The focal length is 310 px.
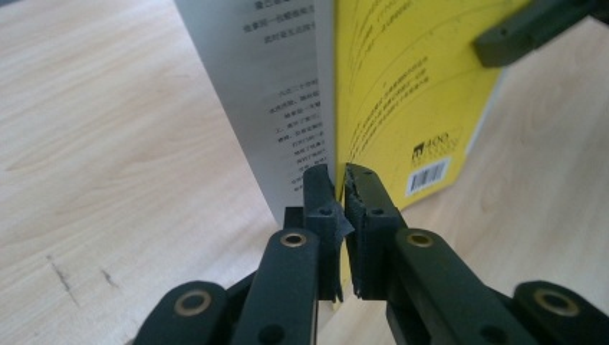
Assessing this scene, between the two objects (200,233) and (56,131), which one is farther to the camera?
(56,131)

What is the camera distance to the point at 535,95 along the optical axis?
345 millimetres

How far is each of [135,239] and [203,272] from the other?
0.05 meters

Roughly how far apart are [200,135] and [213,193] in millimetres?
56

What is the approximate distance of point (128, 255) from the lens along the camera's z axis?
21.3 cm

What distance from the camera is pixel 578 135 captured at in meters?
0.32

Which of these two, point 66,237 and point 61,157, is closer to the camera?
point 66,237

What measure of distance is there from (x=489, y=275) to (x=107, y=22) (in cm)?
42.2

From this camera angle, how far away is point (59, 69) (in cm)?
27.9

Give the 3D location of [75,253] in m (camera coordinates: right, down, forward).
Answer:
(-0.155, 0.055, 0.209)

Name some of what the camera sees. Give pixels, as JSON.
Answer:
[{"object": "barcode", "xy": [428, 176]}, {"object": "yellow cover", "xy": [410, 92]}]

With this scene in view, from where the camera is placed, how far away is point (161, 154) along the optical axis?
9.92 inches

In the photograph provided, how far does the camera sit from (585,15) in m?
0.13

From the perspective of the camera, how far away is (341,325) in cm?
20.9

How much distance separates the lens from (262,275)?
61mm

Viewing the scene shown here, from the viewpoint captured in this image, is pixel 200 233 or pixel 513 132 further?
pixel 513 132

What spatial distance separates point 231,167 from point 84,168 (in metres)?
0.11

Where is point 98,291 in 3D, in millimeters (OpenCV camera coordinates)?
(-134, 77, 200)
